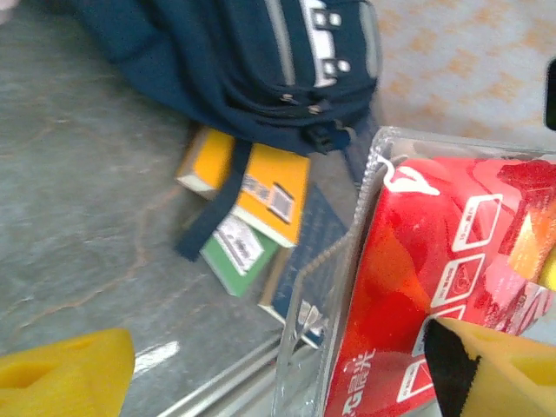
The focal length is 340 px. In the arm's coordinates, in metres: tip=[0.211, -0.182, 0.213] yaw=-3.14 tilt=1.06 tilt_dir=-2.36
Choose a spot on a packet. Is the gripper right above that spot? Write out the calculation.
Packet: pixel (417, 287)
Spot straight below the gripper: (278, 335)
Offset right in the picture ≈ 0.014 m
Offset up in the picture ≈ 0.013 m
Picture right, in the arm's axes = (cos(yaw), sin(yaw)) = (cos(-3.14), sin(-3.14)) = (-1.000, -0.002)
Picture up, in the arm's axes = (-sin(yaw), cos(yaw)) = (0.002, -1.000)
Move = offset right × picture right + offset up × picture up = 0.014 × (-1.000, -0.002) + 0.013 × (0.002, -1.000) = (-0.014, -0.013) m
Target = tip + move = (0.211, -0.182) + (-0.014, -0.013) = (0.197, -0.195) m
Distance to move = √((-0.014)² + (-0.013)²) = 0.019 m
Lined up (within 0.02 m)? 0.019 < 0.02, so yes
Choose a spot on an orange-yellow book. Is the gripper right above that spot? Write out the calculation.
Orange-yellow book: pixel (261, 187)
Spot straight below the gripper: (278, 335)
Offset right in the picture ≈ 0.176 m (measured parallel to the ground, though from here the point appears left of the landing spot)
Offset up in the picture ≈ 0.109 m
Picture right, in the arm's axes = (cos(yaw), sin(yaw)) = (cos(-3.14), sin(-3.14)) = (-1.000, -0.002)
Picture up, in the arm's axes = (-sin(yaw), cos(yaw)) = (0.002, -1.000)
Move = offset right × picture right + offset up × picture up = 0.176 × (-1.000, -0.002) + 0.109 × (0.002, -1.000) = (-0.176, -0.109) m
Target = tip + move = (0.211, -0.182) + (-0.176, -0.109) = (0.035, -0.291) m
Distance to move = √((-0.176)² + (-0.109)²) = 0.207 m
Lined up (within 0.02 m)? 0.207 ≥ 0.02, so no
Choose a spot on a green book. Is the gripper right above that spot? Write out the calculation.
Green book: pixel (240, 257)
Spot straight below the gripper: (278, 335)
Offset right in the picture ≈ 0.168 m (measured parallel to the ground, though from here the point appears left of the landing spot)
Offset up in the picture ≈ 0.038 m
Picture right, in the arm's axes = (cos(yaw), sin(yaw)) = (cos(-3.14), sin(-3.14)) = (-1.000, -0.002)
Picture up, in the arm's axes = (-sin(yaw), cos(yaw)) = (0.002, -1.000)
Move = offset right × picture right + offset up × picture up = 0.168 × (-1.000, -0.002) + 0.038 × (0.002, -1.000) = (-0.168, -0.038) m
Target = tip + move = (0.211, -0.182) + (-0.168, -0.038) = (0.043, -0.220) m
Distance to move = √((-0.168)² + (-0.038)²) = 0.172 m
Lined up (within 0.02 m)? 0.172 ≥ 0.02, so no
